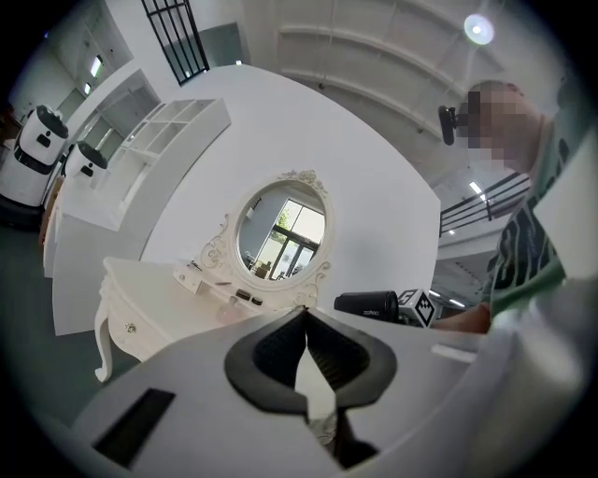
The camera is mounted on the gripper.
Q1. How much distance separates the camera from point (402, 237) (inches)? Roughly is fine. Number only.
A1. 30

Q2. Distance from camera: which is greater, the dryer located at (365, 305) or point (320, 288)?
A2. point (320, 288)

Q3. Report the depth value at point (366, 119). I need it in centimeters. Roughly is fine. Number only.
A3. 346

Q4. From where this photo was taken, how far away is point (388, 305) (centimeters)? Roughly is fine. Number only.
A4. 19

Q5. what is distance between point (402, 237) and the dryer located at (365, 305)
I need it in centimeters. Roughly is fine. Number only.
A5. 78

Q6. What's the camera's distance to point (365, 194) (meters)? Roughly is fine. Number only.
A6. 0.82

